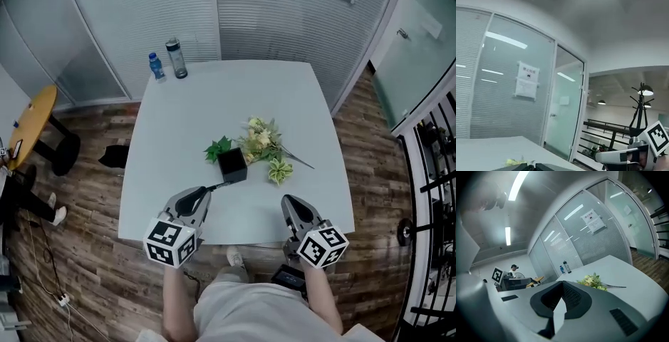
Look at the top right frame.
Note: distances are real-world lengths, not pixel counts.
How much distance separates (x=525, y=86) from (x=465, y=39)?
3.300ft

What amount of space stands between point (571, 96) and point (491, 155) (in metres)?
2.127

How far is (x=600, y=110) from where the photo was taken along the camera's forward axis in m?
6.143

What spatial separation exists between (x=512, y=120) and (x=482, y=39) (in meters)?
1.151

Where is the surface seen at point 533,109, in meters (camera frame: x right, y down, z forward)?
(-0.420, 0.332, 1.319)

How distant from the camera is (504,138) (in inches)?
28.15

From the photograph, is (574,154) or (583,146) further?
(583,146)

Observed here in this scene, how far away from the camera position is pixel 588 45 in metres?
2.750

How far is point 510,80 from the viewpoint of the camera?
114.3cm

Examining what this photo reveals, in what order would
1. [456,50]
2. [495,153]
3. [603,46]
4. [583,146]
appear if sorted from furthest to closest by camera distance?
1. [603,46]
2. [583,146]
3. [456,50]
4. [495,153]

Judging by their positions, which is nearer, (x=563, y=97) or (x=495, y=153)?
(x=495, y=153)

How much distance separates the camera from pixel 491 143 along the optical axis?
539 mm

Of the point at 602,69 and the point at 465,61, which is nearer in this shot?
the point at 465,61

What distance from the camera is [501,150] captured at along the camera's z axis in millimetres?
486

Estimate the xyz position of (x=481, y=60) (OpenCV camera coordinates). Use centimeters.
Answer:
(-92.8, -38.1, 91.5)

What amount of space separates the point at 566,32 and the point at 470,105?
2.262 meters

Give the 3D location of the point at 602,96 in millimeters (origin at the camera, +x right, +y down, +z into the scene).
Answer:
(2344, 547, 5825)

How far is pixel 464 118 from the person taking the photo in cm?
64.0

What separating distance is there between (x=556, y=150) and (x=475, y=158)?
220.7 cm

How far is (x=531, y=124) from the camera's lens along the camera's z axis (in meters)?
1.259

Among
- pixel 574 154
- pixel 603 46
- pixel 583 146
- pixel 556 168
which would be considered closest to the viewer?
pixel 556 168

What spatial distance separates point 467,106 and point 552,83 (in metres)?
1.296

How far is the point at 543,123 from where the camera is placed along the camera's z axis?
4.657 feet
